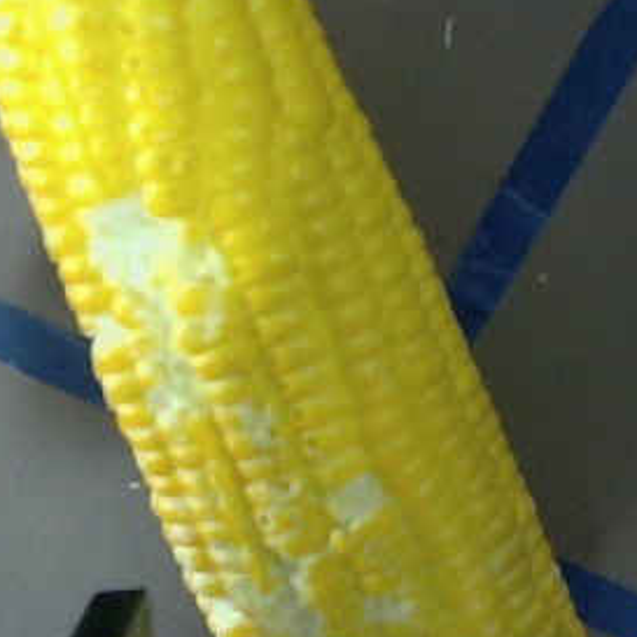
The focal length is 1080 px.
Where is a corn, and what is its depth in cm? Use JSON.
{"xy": [246, 360], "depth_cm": 14.6}
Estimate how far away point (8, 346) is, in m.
0.187
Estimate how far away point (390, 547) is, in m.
0.153
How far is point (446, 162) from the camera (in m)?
0.182
